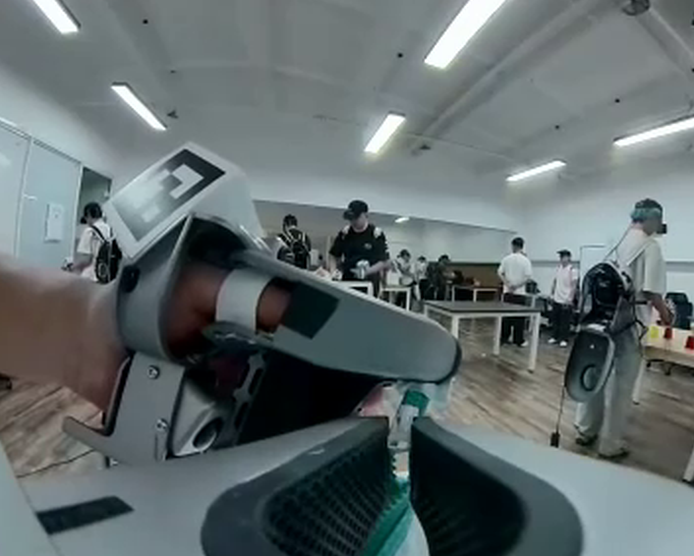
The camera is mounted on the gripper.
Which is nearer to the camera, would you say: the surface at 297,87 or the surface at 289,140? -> surface at 297,87
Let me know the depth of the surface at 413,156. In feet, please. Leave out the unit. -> 18.2
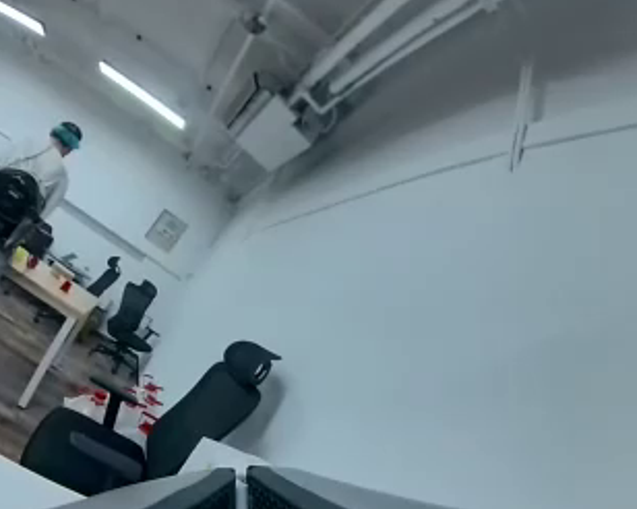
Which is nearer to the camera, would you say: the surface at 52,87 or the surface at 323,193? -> surface at 323,193
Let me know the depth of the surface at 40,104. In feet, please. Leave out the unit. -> 11.9
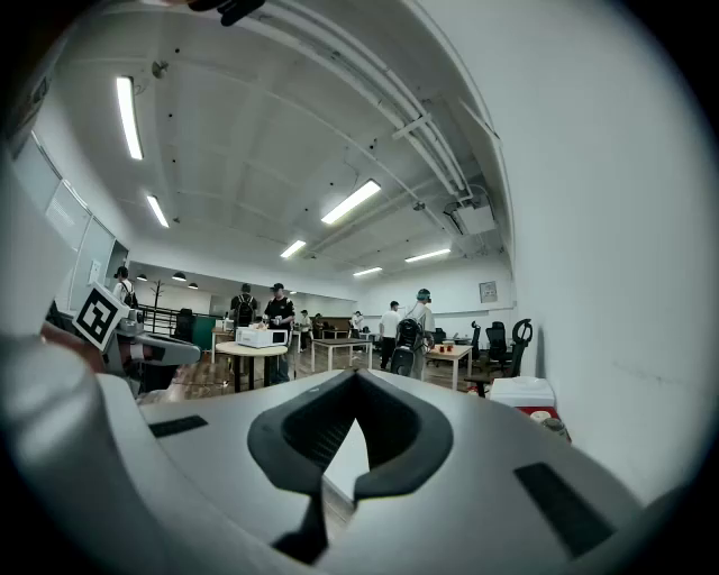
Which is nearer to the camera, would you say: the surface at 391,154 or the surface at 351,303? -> surface at 391,154
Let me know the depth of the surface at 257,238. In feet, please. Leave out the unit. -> 16.8
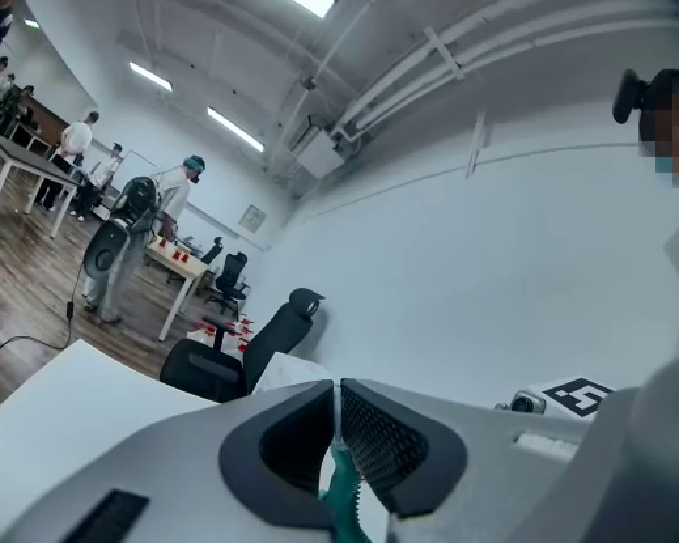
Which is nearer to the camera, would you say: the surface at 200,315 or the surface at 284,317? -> surface at 284,317
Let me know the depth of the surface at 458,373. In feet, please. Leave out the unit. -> 1.7
